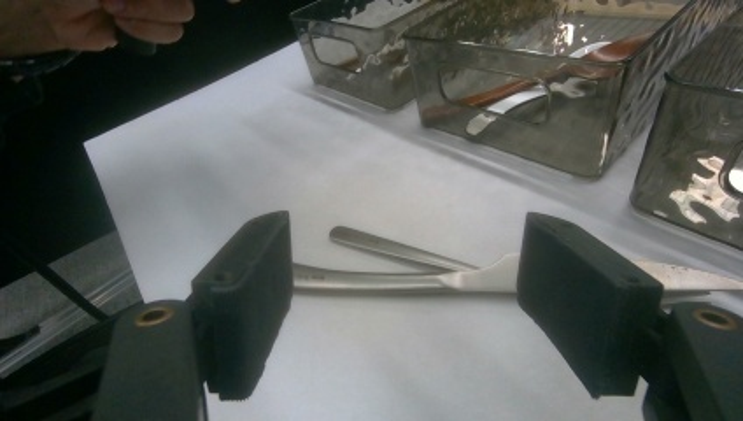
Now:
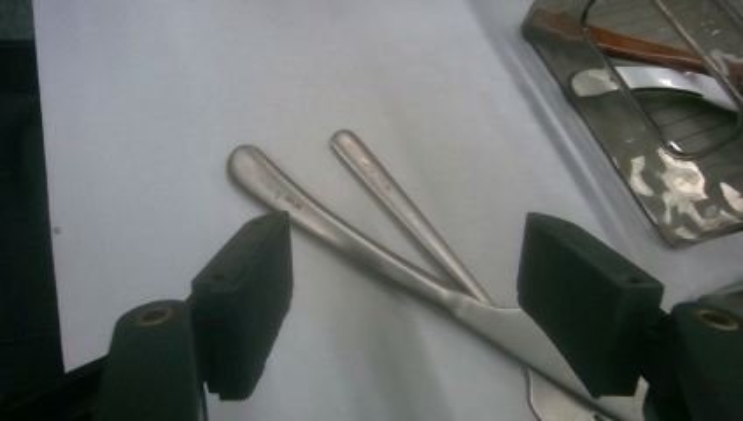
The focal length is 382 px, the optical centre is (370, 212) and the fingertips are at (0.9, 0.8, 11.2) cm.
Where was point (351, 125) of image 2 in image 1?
[338, 223]
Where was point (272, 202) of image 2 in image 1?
[304, 285]
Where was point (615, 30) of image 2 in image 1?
[472, 94]
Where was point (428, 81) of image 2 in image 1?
[378, 177]
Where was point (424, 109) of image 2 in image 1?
[382, 192]
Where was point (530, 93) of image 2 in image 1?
[446, 151]
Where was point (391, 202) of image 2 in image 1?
[382, 248]
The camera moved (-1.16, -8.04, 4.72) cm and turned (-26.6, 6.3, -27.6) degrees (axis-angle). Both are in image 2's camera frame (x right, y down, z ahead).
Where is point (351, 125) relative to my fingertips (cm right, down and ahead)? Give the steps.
Same point in image 1: (338, 223)
Lens distortion: small
Corrected for the turn = (338, 223) rotated by (26.6, -6.3, 27.6) degrees = (335, 10)
Disparity in y = 10 - 125 = -115 px
Pixels from centre = 10 - 212 = -202 px
Depth = (focal length · move down - pixels from centre · move ahead) / disparity = (382 · (-8.04) - (-202) · 4.72) / (-115) = (-3071.28 - (-953.44)) / (-115) = -2117.84 / (-115) = 18.4 cm
Right of the camera = (x - centre x) · depth / focal length = (351 - 370) · 18.4 / 382 = -0.9 cm
Down from the camera = (y - centre y) · depth / focal length = (125 - 212) · 18.4 / 382 = -4.2 cm
From the fingertips = (right, down, depth) - fingertips = (-0.9, -4.2, 18.4) - (0.9, 0.8, 11.2) = (-1.8, -5.0, 7.2) cm
If I closed now, would that point be between the fingertips? no
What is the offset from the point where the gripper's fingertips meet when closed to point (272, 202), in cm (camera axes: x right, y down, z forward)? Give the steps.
Same point in image 1: (304, 285)
Lens distortion: small
Corrected for the turn = (304, 285) rotated by (26.6, -6.3, 27.6) degrees = (273, 57)
Disparity in y = 57 - 202 = -145 px
Pixels from centre = 57 - 212 = -155 px
Depth = (focal length · move down - pixels from centre · move ahead) / disparity = (382 · (-8.04) - (-155) · 4.72) / (-145) = (-3071.28 - (-731.6)) / (-145) = -2339.68 / (-145) = 16.1 cm
Right of the camera = (x - centre x) · depth / focal length = (272 - 370) · 16.1 / 382 = -4.1 cm
Down from the camera = (y - centre y) · depth / focal length = (202 - 212) · 16.1 / 382 = -0.4 cm
From the fingertips = (right, down, depth) - fingertips = (-4.1, -0.4, 16.1) - (0.9, 0.8, 11.2) = (-5.0, -1.2, 4.9) cm
If I closed now, would that point be between the fingertips? no
